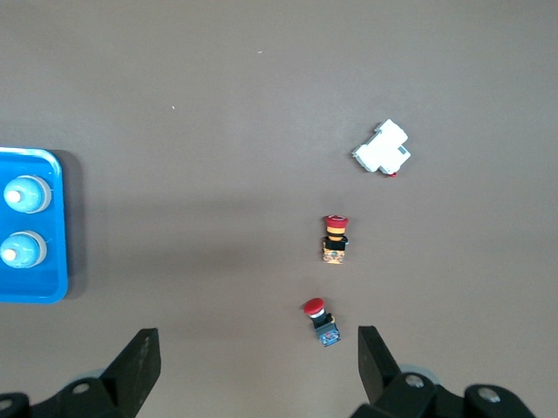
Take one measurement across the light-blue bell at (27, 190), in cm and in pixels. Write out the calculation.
Actual size ≈ 6.1 cm
Edges: (27, 175), (27, 212)
Size in the image = 212 - 175 = 37 px
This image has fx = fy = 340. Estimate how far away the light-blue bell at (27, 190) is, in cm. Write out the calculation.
Distance from the camera = focal length · actual size / size in the image = 340 · 6.1 / 37 = 56.1 cm
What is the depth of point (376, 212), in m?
0.575
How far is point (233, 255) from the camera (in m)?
0.589
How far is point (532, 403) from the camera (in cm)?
62.5
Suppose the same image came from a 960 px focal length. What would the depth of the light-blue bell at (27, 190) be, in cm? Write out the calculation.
Distance from the camera = focal length · actual size / size in the image = 960 · 6.1 / 37 = 158.3 cm
